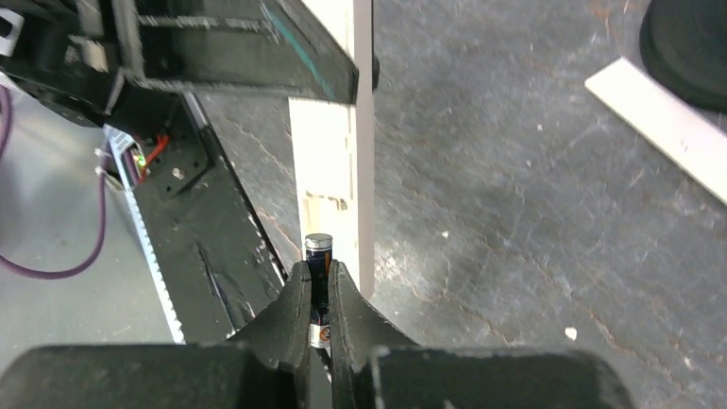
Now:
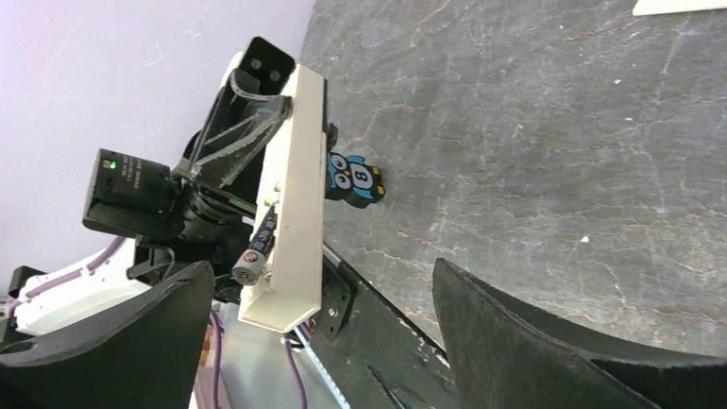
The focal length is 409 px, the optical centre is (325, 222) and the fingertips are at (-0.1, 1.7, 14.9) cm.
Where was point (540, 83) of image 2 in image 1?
[487, 84]
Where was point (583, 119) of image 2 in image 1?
[498, 139]
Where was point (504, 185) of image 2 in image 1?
[408, 152]
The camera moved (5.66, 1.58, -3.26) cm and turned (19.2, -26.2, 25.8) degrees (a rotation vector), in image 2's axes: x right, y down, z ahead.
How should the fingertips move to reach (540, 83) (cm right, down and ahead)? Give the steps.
In image 1: (487, 84)
Lens distortion: small
Corrected for the turn = (487, 84) rotated by (-19.2, 26.2, -25.8) degrees = (661, 91)
Disparity in x = 661 − 540 = 121 px
Pixels from centre = 661 − 325 = 336 px
Depth = (focal length × move right − pixels from centre × move ahead) / disparity = (409 × 5.66 − 336 × (-3.26)) / 121 = (2314.94 − (-1095.36)) / 121 = 3410.3 / 121 = 28.2 cm
Right of the camera ≈ 15.0 cm
Down from the camera ≈ -9.7 cm
From the fingertips = (right, down, depth) − fingertips = (15.0, -9.7, 28.2) − (-0.1, 1.7, 14.9) = (15.1, -11.4, 13.3) cm
Between the fingers? no
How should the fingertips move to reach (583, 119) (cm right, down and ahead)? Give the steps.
In image 1: (498, 139)
Lens distortion: small
Corrected for the turn = (498, 139) rotated by (-19.2, 26.2, -25.8) degrees = (723, 133)
Disparity in x = 723 − 583 = 140 px
Pixels from centre = 723 − 325 = 398 px
Depth = (focal length × move right − pixels from centre × move ahead) / disparity = (409 × 5.66 − 398 × (-3.26)) / 140 = (2314.94 − (-1297.48)) / 140 = 3612.42 / 140 = 25.8 cm
Right of the camera ≈ 16.4 cm
Down from the camera ≈ -6.6 cm
From the fingertips = (right, down, depth) − fingertips = (16.4, -6.6, 25.8) − (-0.1, 1.7, 14.9) = (16.5, -8.3, 10.9) cm
Between the fingers? no
